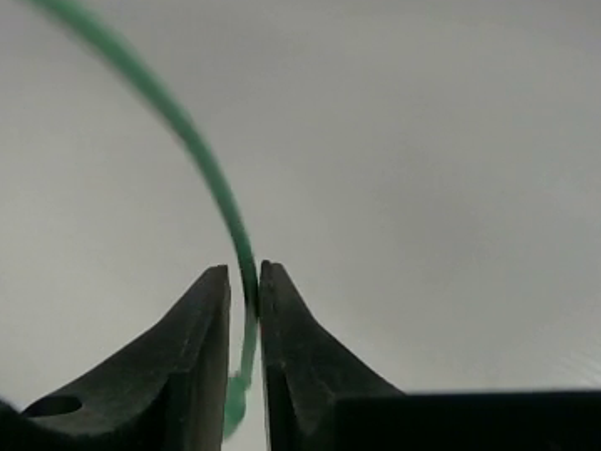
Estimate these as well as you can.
> The point at (471, 196) is it farther from camera than the point at (76, 98)? Answer in JSON.
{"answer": false}
> What's the z-distance of the point at (22, 180) from the camera? [inches] Answer in JSON.
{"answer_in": 19.1}
> how far away is the point at (518, 188) from the camera in this shot
[inches] Answer in JSON.
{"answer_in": 14.5}
> Depth estimate for the point at (128, 334), please. [inches] Answer in JSON.
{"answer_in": 15.7}
> If I'm looking through this camera, how far away is the point at (571, 322)? [inches] Answer in JSON.
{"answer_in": 13.0}
> From where this photo was taken, how far away is the point at (158, 191)? [inches] Answer in JSON.
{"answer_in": 17.4}
